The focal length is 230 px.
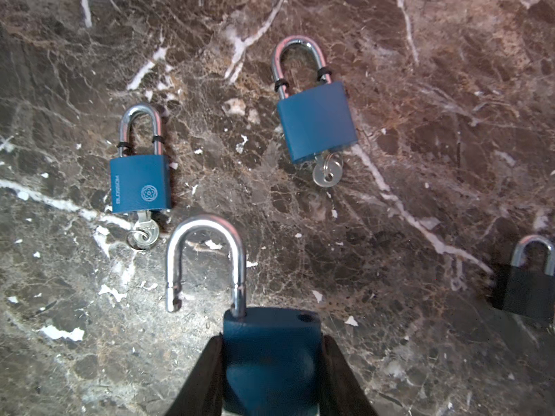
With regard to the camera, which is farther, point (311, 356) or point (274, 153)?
point (274, 153)

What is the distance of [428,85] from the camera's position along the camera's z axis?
0.173 m

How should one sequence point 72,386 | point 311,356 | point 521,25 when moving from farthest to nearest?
point 521,25, point 72,386, point 311,356

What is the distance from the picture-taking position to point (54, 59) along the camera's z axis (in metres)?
0.169

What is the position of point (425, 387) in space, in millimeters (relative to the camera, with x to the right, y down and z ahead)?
(100, 114, 158)

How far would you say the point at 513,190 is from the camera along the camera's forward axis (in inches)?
6.66

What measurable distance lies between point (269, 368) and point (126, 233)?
0.137 meters

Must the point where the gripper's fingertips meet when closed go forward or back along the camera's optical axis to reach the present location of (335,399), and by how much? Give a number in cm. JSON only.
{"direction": "back", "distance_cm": 2.7}

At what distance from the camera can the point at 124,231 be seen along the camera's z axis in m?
0.161

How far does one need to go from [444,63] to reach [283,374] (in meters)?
0.212

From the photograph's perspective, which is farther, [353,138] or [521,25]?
[521,25]

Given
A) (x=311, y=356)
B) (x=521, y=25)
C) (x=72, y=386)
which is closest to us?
(x=311, y=356)

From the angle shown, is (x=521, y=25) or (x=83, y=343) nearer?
(x=83, y=343)

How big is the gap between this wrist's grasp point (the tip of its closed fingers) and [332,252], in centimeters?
8.6

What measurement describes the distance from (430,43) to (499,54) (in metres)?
0.048

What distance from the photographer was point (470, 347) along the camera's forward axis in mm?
161

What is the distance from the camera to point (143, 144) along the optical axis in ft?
0.543

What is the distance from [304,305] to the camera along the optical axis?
160 millimetres

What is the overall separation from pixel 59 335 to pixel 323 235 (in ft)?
0.648

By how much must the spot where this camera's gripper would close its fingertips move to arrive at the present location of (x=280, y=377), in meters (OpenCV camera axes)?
(0.006, 0.003, -0.011)

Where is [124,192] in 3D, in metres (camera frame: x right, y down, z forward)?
(-0.101, -0.009, 0.149)

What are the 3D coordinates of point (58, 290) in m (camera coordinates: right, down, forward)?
(-0.156, 0.055, 0.157)

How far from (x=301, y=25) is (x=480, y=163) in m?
0.156

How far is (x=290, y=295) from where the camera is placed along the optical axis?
0.527 ft

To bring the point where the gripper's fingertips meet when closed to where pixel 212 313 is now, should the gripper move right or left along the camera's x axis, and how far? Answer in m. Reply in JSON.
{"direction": "left", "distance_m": 0.041}

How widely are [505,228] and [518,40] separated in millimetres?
125

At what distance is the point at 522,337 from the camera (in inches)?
6.40
